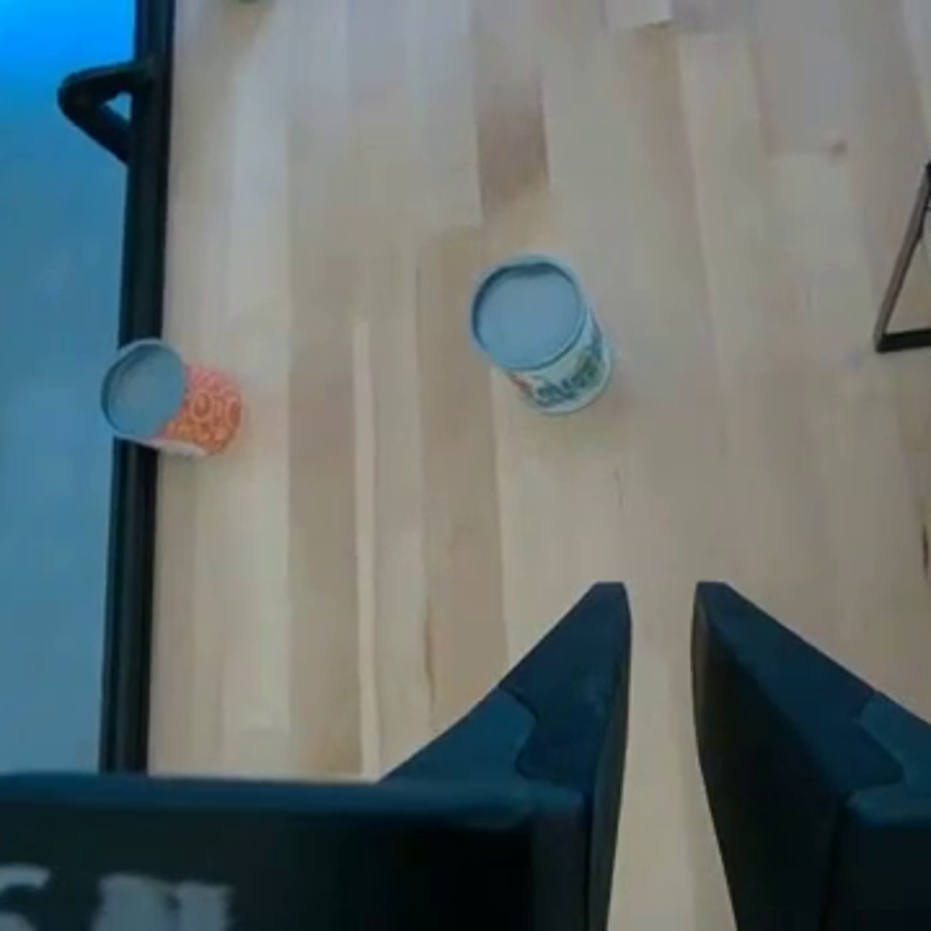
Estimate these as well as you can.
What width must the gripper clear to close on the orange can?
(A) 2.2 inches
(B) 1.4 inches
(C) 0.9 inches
A
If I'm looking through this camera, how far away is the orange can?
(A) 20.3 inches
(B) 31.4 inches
A
